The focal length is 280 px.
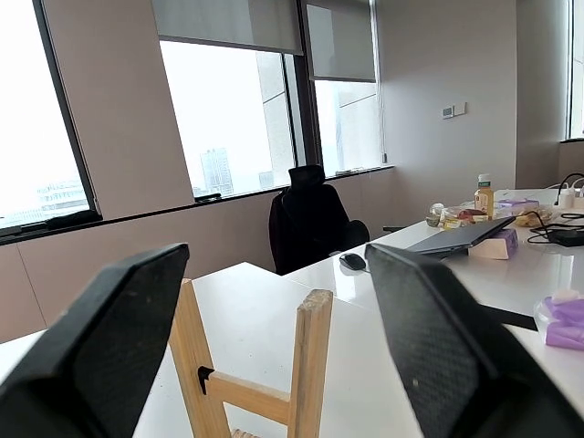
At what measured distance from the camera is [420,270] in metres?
0.070

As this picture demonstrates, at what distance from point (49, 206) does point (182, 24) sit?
1217 millimetres

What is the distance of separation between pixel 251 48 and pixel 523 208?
177.0 cm

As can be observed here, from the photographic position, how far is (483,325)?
56 millimetres

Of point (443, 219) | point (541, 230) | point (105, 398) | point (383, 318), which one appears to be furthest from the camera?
point (443, 219)

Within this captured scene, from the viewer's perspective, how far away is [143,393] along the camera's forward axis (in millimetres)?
74

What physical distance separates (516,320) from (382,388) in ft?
1.011

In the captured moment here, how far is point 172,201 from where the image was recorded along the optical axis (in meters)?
1.555

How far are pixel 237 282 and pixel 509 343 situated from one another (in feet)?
2.870

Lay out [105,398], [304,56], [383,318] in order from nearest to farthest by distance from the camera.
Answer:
[105,398] → [383,318] → [304,56]

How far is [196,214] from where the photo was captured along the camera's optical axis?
160.3cm

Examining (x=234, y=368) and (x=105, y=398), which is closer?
(x=105, y=398)

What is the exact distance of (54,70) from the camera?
1254mm

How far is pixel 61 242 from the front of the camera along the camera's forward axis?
127.8cm

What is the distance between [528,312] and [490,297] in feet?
0.242

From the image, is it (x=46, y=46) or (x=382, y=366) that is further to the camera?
(x=46, y=46)

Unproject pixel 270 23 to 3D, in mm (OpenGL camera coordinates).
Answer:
(-84, 1428, -1876)

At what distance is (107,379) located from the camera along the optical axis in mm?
61

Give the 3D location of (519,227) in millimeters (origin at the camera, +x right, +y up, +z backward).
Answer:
(832, 25, -976)

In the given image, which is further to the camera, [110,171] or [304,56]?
[304,56]

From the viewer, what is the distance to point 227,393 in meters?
0.276

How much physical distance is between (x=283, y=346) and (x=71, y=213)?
1.419 metres

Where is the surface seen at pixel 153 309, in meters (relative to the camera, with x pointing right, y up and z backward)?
(-0.036, -0.021, -0.078)
